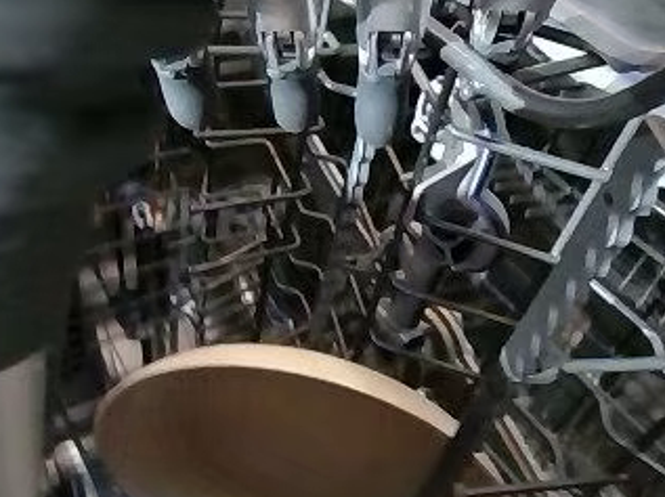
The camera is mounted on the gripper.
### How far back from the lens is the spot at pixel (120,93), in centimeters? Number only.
6.9

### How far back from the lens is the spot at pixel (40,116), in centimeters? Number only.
6.4

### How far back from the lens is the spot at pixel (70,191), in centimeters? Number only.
7.1

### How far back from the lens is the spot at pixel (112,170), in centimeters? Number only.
7.2

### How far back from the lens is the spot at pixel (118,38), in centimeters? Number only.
6.6

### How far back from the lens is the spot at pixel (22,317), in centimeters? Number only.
7.7

